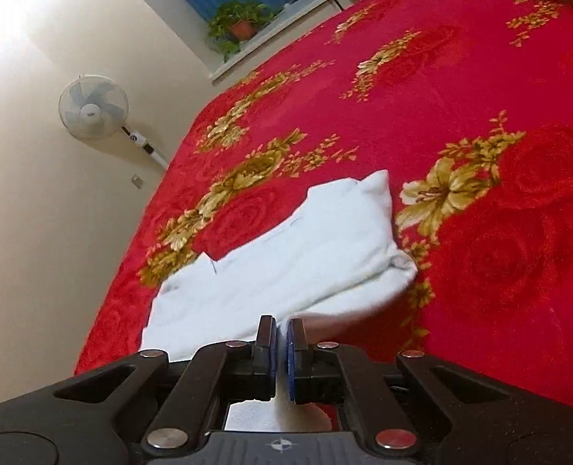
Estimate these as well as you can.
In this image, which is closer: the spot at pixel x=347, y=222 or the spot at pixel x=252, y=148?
spot at pixel x=347, y=222
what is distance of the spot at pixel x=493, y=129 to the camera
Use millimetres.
482
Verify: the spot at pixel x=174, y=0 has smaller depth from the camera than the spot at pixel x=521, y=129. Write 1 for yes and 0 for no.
0
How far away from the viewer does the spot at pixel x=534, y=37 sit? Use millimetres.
562
